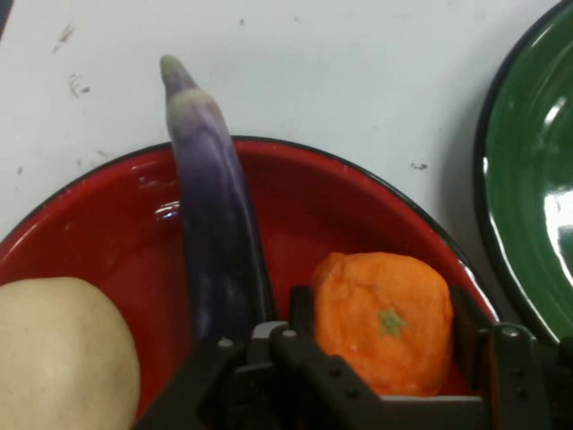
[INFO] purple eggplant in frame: Yes
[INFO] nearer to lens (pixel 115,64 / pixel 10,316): Pixel 10,316
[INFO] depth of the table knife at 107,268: Not in view
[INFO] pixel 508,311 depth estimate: 9.3 in
